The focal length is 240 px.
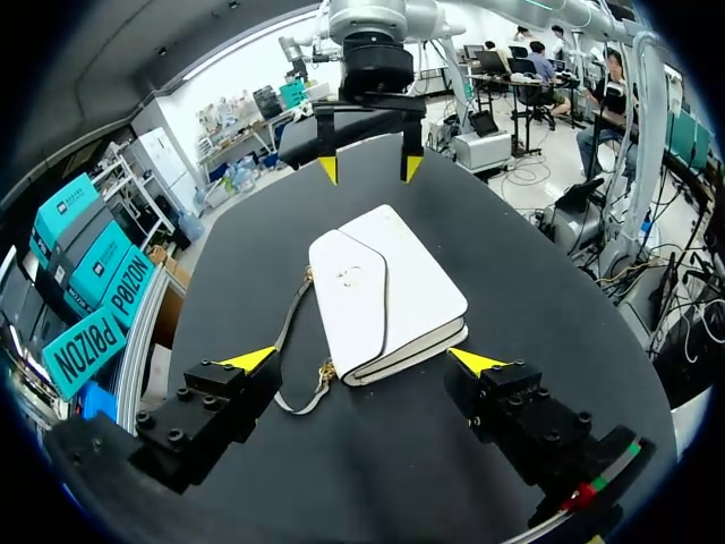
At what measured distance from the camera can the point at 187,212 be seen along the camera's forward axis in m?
2.906

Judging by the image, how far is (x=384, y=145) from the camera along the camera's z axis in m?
0.662

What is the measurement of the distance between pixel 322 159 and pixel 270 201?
0.457 meters

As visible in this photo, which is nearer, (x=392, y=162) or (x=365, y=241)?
(x=365, y=241)

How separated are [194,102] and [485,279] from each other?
526.8 cm

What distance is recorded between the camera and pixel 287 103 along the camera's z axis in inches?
132.70

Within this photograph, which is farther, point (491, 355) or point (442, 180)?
point (442, 180)

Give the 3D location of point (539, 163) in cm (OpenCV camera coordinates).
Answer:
(164.1, -98.4, 159.9)

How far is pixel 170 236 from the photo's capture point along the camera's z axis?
2771mm

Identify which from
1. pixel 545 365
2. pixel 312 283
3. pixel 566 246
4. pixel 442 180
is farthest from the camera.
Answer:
pixel 566 246

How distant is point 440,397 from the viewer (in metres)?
0.203

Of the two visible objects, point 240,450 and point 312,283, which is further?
point 312,283

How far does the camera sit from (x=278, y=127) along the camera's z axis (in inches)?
140.13

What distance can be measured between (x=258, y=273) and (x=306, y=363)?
228 millimetres

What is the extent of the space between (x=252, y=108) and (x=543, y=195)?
4638mm

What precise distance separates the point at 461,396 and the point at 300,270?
0.343 metres

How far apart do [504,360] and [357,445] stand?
17.2 cm

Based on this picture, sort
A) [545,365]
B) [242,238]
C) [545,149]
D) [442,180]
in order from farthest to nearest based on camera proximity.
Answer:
[545,149] > [242,238] > [442,180] > [545,365]

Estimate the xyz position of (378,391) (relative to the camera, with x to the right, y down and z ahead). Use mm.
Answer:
(18, 126, 227)

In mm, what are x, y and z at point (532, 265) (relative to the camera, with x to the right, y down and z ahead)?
(224, -6, 257)

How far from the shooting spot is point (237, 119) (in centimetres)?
340.9

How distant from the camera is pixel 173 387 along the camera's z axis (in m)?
0.305

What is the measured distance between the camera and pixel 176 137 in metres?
2.841
